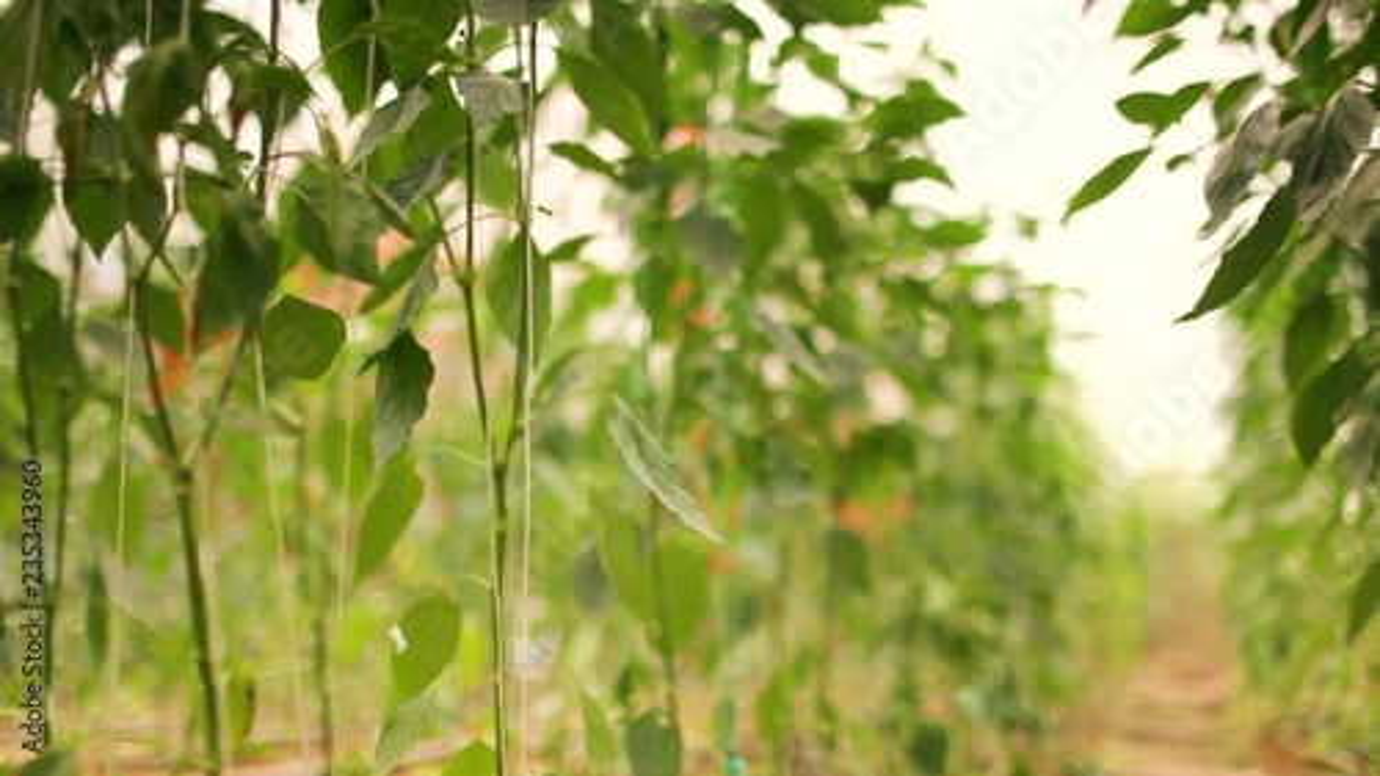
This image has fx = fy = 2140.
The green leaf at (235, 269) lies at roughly 1.606 meters from the camera.
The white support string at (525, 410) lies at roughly 1.791 meters from the camera.
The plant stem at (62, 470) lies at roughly 1.980 meters from the camera.
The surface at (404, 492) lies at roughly 2.003 meters from the camera.
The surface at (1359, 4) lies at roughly 1.882 meters from the camera.
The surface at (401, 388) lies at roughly 1.786 meters from the camera.
